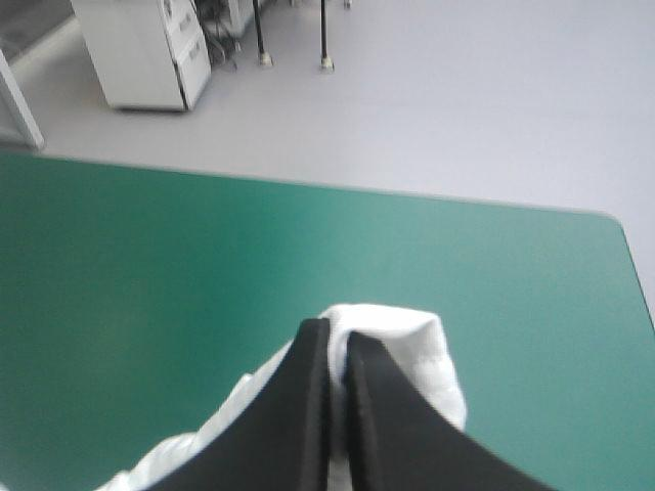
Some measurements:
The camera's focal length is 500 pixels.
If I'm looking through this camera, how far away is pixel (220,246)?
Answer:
roughly 29 in
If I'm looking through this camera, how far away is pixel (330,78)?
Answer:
roughly 104 in
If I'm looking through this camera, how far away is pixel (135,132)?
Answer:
roughly 91 in
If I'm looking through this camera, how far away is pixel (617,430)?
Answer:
roughly 21 in
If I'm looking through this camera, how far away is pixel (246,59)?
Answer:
roughly 111 in
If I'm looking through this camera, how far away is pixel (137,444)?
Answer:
roughly 21 in
